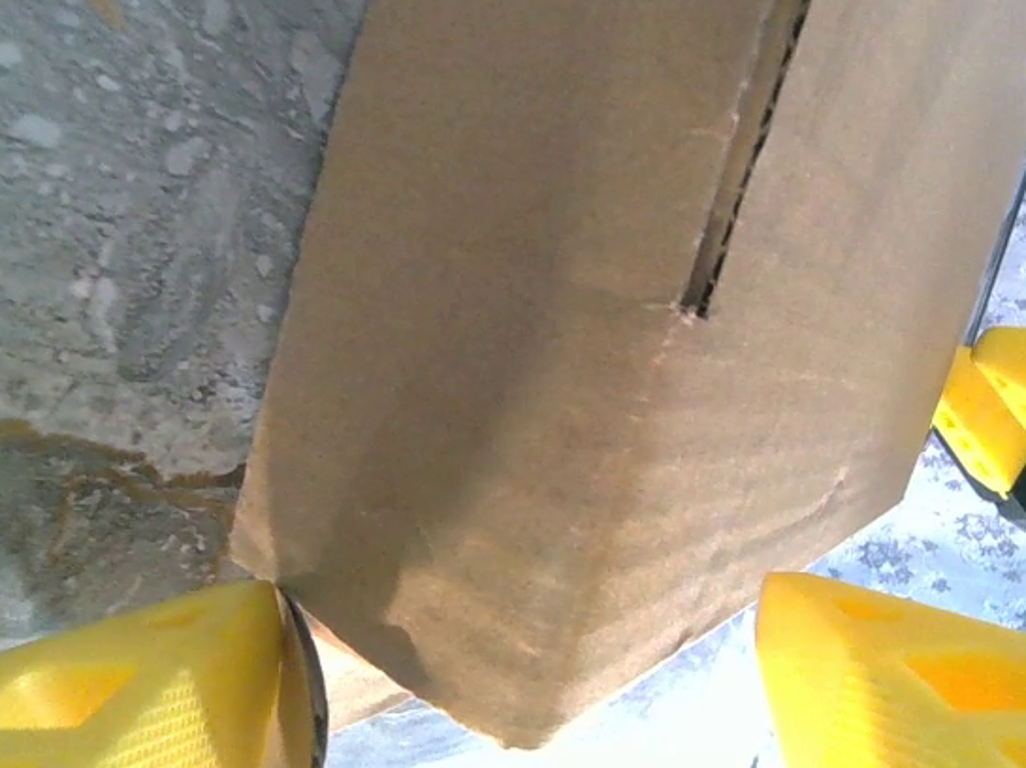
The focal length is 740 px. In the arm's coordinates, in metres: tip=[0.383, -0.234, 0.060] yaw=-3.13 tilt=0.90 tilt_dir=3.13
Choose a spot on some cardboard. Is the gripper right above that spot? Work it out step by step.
Cardboard: pixel (622, 98)
Going straight down, the gripper lands at: (514, 617)
Gap right in the image ≈ 0.015 m
Gap up in the image ≈ 0.061 m
Image right, in the arm's axes = (cos(yaw), sin(yaw)) = (cos(-3.13), sin(-3.13)) = (-1.000, -0.012)
Image up, in the arm's axes = (-sin(yaw), cos(yaw)) = (0.012, -1.000)
Move = gap right × image right + gap up × image up = 0.015 × (-1.000, -0.012) + 0.061 × (0.012, -1.000) = (-0.014, -0.061) m
Goal = tip + move = (0.383, -0.234) + (-0.014, -0.061) = (0.369, -0.295) m
Length of the move = √((-0.014)² + (-0.061)²) = 0.063 m
Lined up (within 0.02 m)? 0.063 ≥ 0.02, so no
